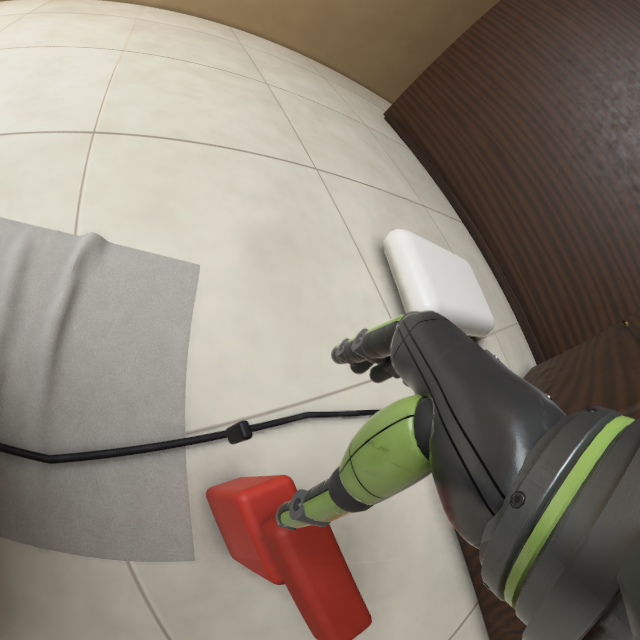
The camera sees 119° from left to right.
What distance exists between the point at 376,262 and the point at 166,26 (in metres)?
1.552

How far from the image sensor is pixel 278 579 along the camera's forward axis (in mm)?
198

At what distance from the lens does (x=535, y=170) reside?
1.164 meters

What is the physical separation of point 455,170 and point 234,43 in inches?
56.00

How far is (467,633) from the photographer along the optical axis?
366mm

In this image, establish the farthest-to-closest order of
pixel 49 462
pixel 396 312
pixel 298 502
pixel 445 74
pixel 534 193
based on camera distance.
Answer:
1. pixel 445 74
2. pixel 534 193
3. pixel 396 312
4. pixel 49 462
5. pixel 298 502

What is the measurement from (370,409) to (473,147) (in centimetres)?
162.3

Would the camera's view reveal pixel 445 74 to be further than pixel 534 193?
Yes

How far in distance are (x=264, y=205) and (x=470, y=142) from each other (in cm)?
146.6

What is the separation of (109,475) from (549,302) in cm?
167.4

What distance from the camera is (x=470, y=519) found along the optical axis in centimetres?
6.0

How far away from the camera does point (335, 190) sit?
0.816m

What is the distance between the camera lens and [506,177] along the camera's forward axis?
1.294m

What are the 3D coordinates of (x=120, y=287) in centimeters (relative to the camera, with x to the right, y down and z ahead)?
(-27.4, -4.5, 36.3)

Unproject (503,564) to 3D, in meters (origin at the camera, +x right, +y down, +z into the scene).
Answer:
(0.040, 0.053, 0.043)

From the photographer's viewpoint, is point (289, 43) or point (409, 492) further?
point (289, 43)

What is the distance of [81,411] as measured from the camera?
0.269 metres

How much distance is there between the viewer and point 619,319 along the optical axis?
936 mm

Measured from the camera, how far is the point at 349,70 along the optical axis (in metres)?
1.935

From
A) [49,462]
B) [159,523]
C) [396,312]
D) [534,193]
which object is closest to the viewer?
[49,462]

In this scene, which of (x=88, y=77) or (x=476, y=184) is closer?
(x=88, y=77)

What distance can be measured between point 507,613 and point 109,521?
2.503 feet

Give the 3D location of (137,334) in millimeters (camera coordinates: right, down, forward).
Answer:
(-236, 19, 352)
